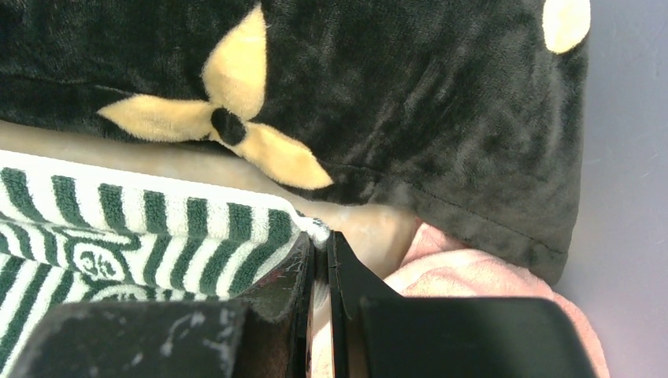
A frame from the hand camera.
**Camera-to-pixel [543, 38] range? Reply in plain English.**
From the lens, pixel [543, 38] is about 200 mm away.

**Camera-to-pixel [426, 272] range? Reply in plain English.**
From the lens, pixel [426, 272] is about 255 mm away.

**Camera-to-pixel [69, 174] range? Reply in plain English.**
From the lens, pixel [69, 174] is about 135 mm away.

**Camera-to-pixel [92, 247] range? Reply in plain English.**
From the lens, pixel [92, 247] is about 181 mm away.

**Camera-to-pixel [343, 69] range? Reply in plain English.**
From the lens, pixel [343, 69] is about 193 mm away.

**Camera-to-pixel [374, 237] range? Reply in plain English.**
From the lens, pixel [374, 237] is about 312 mm away.

